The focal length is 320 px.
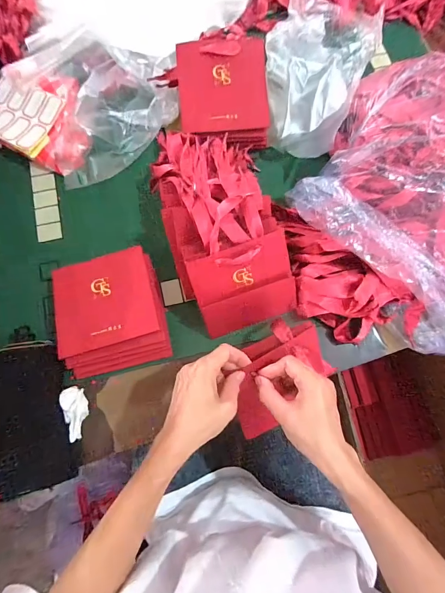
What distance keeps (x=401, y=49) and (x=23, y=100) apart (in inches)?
28.19

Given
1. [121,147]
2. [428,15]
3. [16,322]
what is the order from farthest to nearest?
[428,15] → [121,147] → [16,322]

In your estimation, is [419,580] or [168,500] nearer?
[419,580]

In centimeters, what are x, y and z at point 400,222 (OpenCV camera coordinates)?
(24.8, -10.3, 45.0)

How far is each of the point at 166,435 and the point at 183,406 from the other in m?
0.03

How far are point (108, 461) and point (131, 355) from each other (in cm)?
47.8

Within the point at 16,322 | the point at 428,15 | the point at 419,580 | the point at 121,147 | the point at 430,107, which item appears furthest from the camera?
the point at 428,15

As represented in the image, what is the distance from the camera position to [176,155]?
1.599 feet

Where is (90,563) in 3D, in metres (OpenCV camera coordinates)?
(-0.126, 0.255, 0.317)

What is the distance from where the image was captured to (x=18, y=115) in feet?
1.77

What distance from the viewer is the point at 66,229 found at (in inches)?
20.83

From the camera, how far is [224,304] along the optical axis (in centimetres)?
45.6

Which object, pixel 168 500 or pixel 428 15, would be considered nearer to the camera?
pixel 168 500

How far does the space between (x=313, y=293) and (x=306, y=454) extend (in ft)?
0.71

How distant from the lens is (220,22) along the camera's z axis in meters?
0.59

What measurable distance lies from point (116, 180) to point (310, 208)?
331 mm

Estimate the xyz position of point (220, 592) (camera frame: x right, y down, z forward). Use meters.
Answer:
(-0.002, 0.258, 0.291)

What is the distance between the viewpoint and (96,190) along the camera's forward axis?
0.55 meters

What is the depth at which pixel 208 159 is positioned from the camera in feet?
1.58

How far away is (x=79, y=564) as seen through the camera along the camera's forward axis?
315mm

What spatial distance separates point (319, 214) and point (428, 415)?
2.302 ft

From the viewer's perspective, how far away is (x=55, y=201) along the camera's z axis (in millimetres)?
541

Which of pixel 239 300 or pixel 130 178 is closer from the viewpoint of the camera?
pixel 239 300
